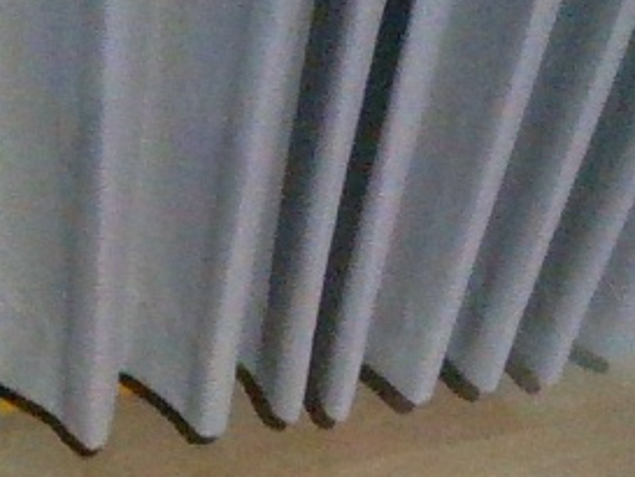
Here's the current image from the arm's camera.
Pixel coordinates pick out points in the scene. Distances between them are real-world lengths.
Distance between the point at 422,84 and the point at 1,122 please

roughly 34.9cm

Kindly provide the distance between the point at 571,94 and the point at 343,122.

roughly 23.4cm

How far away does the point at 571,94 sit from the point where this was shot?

roughly 89.3cm

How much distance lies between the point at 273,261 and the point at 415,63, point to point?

roughly 23.6cm

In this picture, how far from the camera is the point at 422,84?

roughly 80.5cm

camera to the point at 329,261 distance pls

roughly 93.7cm

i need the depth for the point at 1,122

roughly 74.5cm

